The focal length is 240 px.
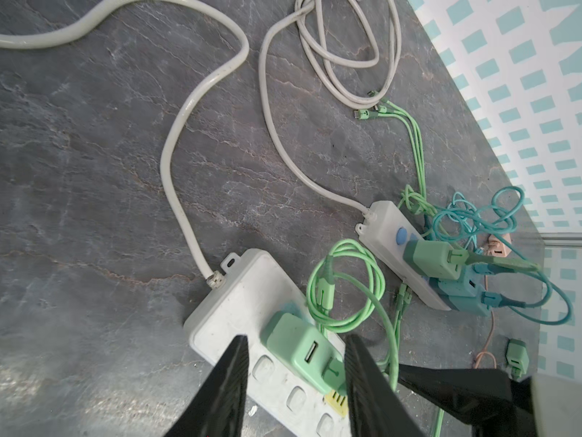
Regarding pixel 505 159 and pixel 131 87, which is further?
pixel 505 159

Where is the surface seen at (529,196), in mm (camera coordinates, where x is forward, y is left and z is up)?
(654, -653, 55)

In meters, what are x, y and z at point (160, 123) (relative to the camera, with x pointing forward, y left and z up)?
(0.183, 0.098, 0.067)

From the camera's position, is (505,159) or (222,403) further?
(505,159)

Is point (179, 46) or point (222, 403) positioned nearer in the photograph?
point (222, 403)

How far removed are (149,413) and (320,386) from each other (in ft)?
0.395

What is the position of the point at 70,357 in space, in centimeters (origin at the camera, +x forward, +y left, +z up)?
(15.3, 13.4, -7.9)

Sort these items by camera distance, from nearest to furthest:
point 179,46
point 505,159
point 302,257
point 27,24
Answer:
1. point 27,24
2. point 179,46
3. point 302,257
4. point 505,159

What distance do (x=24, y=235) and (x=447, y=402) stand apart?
0.313 metres

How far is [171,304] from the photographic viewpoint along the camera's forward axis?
18.3cm

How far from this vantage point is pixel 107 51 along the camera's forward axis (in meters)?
0.168

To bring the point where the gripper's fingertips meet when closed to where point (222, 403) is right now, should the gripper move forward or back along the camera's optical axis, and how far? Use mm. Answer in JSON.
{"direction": "back", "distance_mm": 26}

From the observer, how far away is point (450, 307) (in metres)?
0.335

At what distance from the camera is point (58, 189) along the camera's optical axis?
0.500ft

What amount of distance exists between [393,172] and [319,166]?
0.132m

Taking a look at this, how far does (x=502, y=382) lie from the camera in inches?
6.76

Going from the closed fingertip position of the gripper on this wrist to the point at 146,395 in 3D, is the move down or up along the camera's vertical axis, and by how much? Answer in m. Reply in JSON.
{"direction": "down", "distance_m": 0.065}

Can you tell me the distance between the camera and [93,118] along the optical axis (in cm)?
16.3

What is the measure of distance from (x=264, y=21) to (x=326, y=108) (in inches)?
3.94

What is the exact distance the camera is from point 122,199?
0.556 ft

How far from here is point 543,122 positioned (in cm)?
48.5

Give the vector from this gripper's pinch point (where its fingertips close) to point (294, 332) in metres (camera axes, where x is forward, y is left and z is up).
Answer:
(0.068, -0.002, -0.022)

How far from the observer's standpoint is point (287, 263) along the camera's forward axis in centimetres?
23.7

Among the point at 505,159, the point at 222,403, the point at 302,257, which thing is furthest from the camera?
the point at 505,159

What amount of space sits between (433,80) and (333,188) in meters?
0.304

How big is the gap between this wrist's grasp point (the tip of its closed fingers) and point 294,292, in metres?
0.109

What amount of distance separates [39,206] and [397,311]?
359 millimetres
